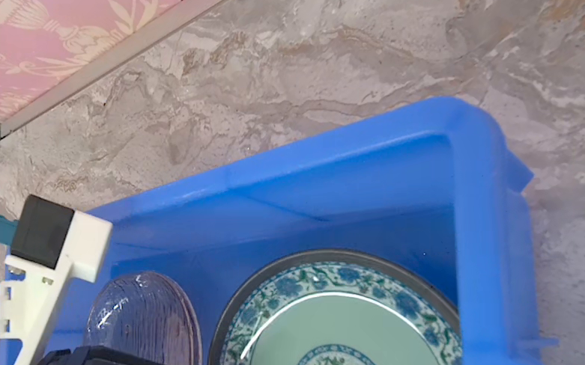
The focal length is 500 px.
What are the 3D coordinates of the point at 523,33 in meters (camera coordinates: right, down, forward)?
(0.102, -0.061, 0.273)

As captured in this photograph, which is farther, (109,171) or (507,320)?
(109,171)

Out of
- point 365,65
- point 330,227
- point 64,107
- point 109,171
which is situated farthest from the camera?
point 64,107

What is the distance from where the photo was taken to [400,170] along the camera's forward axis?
0.705ft

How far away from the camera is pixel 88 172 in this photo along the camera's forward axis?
0.501 meters

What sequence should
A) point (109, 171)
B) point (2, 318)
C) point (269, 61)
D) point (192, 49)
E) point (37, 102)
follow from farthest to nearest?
1. point (37, 102)
2. point (109, 171)
3. point (192, 49)
4. point (269, 61)
5. point (2, 318)

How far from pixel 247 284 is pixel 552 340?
13.6cm

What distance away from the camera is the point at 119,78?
0.489 meters

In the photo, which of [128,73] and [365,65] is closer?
[365,65]

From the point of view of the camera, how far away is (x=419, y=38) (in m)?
0.304

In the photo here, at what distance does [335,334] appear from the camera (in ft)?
0.861

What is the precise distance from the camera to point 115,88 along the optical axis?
1.610ft

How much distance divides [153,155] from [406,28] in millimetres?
226

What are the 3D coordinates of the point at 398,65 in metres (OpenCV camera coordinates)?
(0.054, -0.057, 0.308)

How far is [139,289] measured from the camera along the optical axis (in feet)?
1.202

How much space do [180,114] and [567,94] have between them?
0.268 meters

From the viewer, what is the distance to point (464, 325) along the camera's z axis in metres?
0.160

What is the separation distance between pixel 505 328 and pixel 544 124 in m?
0.129

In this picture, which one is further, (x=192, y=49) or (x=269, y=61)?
(x=192, y=49)

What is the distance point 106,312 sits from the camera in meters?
0.389

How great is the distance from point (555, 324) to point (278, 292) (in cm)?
12.3

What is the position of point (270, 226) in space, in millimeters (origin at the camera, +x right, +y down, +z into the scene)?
(-15, 25, 300)

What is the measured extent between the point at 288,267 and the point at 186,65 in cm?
22.3
